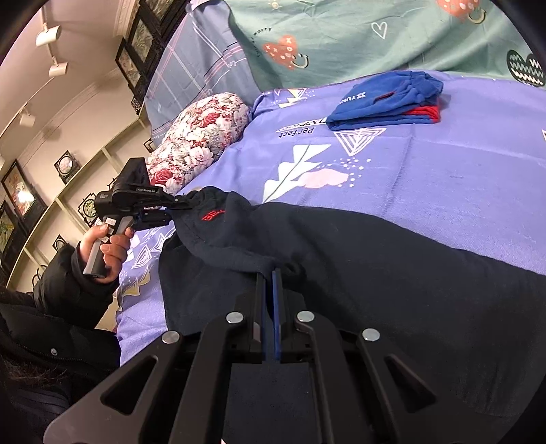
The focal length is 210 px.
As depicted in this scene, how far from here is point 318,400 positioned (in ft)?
0.14

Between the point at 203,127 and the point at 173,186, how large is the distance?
0.24 m

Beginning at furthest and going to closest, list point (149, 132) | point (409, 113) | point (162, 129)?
point (149, 132) > point (162, 129) > point (409, 113)

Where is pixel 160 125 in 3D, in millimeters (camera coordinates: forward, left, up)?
(1411, 896, 795)

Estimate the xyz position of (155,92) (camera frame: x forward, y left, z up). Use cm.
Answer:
(119.6, 87.6, 99.3)

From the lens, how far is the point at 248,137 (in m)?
0.63

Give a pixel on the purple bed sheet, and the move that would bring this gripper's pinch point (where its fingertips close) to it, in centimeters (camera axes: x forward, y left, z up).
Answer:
(443, 177), offset (5.5, -20.6, 9.1)

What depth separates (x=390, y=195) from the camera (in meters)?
0.22

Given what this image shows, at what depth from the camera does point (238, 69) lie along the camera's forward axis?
0.67 meters

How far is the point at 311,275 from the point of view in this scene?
0.16 m

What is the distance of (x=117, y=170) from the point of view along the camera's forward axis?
6.540 feet

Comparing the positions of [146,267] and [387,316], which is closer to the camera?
[387,316]

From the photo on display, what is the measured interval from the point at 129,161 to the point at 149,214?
0.363 ft

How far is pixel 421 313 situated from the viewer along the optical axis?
0.11 m

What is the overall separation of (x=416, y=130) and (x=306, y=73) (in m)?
0.50

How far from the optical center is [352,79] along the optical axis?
479 millimetres

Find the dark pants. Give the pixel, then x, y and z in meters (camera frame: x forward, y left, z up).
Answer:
(392, 273), at (0.135, -0.091, -0.038)

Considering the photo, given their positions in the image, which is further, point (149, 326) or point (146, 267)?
point (146, 267)

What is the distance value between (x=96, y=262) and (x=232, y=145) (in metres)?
0.58
